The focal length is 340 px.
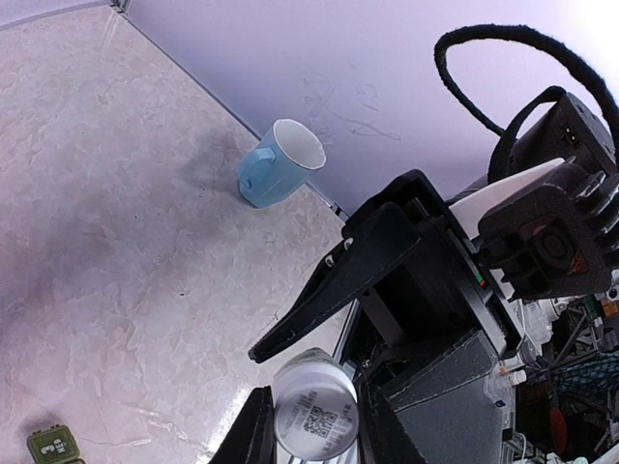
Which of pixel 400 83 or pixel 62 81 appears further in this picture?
pixel 400 83

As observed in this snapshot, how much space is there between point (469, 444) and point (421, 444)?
0.521 ft

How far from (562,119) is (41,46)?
2.019 ft

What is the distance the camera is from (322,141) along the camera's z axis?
24.00 inches

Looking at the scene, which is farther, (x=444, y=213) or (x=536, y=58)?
(x=536, y=58)

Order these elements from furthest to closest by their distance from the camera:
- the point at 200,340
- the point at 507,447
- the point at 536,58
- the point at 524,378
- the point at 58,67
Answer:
the point at 524,378, the point at 507,447, the point at 536,58, the point at 58,67, the point at 200,340

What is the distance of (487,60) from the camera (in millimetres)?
429

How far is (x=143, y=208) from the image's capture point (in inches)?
14.25

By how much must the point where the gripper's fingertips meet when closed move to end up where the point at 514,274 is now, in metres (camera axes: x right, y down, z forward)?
(0.067, -0.037, 0.006)

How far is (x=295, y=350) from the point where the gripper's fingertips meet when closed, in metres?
0.320

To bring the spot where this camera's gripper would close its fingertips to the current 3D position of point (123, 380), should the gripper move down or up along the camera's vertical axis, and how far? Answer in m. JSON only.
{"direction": "down", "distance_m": 0.084}

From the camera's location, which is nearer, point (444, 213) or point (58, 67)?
point (444, 213)

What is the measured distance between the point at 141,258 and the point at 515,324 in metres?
0.338

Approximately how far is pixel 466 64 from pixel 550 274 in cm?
48.4

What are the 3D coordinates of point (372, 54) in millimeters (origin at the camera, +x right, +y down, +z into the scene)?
(99, -284, 490)

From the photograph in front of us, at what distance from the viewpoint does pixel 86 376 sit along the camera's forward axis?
0.783 ft

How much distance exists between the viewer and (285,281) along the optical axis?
444 mm

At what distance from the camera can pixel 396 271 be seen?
15.7 centimetres

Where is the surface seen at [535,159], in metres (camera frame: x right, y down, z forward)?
(0.125, -0.040, 0.159)

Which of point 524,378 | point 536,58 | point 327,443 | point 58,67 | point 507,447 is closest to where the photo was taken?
point 327,443

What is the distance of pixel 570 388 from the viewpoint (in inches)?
83.64

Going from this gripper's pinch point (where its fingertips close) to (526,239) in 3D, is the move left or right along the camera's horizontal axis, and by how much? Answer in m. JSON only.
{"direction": "right", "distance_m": 0.062}

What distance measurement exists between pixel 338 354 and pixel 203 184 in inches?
11.41

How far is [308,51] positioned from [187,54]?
256 millimetres

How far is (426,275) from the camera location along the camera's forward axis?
139mm

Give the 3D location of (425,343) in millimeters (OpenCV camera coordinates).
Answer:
(51, 50, 142)

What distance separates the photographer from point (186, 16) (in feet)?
1.771
